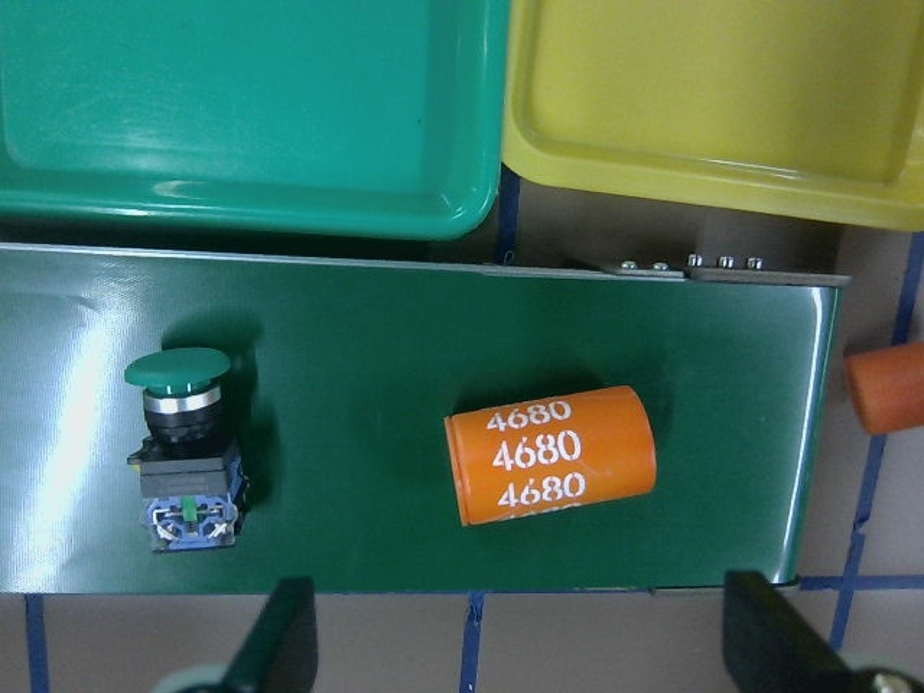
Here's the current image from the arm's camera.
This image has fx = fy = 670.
Reaching the green button at (175, 371) means the fingers travel 4.8 inches to the left, 1.5 inches up and 4.0 inches forward.
